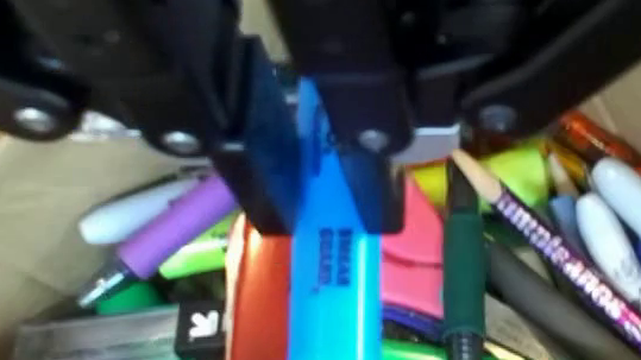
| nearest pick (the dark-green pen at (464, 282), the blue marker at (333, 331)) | the blue marker |
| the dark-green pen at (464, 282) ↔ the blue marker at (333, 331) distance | 5.3 centimeters |
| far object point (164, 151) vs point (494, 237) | point (494, 237) |
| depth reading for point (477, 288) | 20.8 centimeters |
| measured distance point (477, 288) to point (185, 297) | 8.7 centimeters |
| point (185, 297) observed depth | 25.2 centimeters |
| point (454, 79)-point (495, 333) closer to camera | point (454, 79) |
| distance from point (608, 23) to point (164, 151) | 7.0 centimeters |
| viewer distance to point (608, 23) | 9.9 centimeters |
